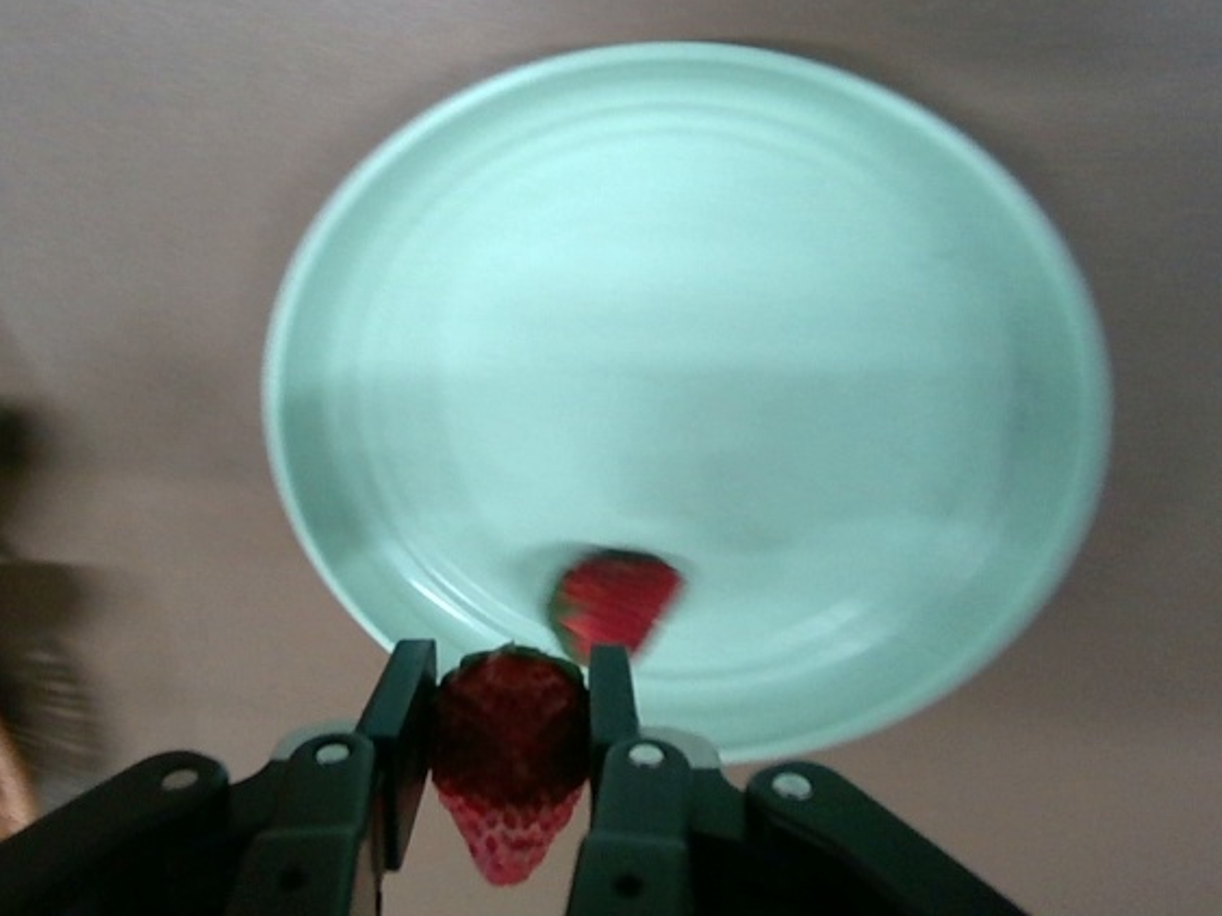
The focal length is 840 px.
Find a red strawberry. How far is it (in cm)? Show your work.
Location: (611, 600)
Endpoints: (565, 573), (649, 630)
Size in the image = sqrt((649 - 565)^2 + (630 - 573)^2) = 102 px
Physical size: about 2.8 cm
Distance = focal length * physical size / size in the image = 840 * 2.8 / 102 = 23.1 cm
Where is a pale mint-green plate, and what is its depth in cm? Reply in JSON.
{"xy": [702, 307], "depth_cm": 20.9}
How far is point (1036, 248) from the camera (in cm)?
17.0
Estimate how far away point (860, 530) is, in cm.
23.1
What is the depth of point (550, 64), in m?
0.167
